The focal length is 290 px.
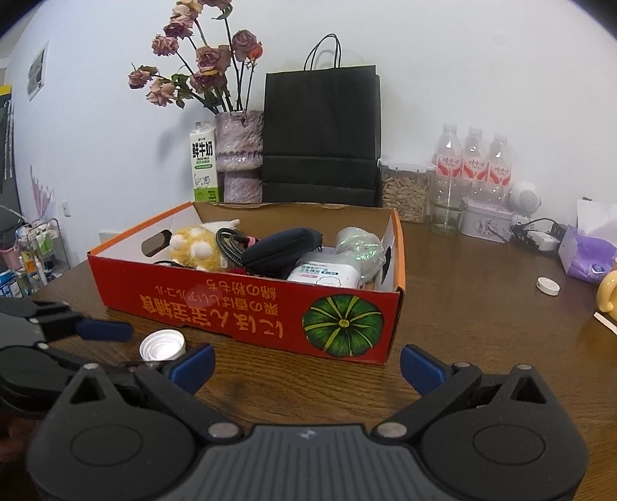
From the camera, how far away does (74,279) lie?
36.0cm

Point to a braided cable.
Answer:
(228, 240)

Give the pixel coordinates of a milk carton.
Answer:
(203, 165)

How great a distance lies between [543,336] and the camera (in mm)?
234

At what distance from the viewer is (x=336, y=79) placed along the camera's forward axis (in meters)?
0.48

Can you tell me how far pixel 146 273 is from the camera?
232 mm

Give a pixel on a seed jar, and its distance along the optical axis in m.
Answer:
(405,189), 0.540 m

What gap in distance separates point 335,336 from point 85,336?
0.653 ft

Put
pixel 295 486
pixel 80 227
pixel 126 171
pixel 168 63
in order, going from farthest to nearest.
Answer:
pixel 80 227 → pixel 126 171 → pixel 168 63 → pixel 295 486

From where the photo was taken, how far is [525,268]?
38.0 cm

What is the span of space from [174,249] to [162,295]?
0.12m

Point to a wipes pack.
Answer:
(328, 271)

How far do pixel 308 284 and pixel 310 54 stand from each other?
61.2 cm

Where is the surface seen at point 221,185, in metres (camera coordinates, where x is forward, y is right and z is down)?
(0.711, -0.234, -0.247)

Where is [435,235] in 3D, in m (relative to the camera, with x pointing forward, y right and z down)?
(0.505, 0.239, -0.082)

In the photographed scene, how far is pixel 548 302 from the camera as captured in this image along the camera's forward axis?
28.9cm

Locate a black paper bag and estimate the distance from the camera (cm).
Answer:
(319, 135), 54.4 cm

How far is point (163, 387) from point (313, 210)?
1.182 feet

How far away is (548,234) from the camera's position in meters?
0.49

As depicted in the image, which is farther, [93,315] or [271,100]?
[271,100]

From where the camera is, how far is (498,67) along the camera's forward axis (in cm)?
41.3
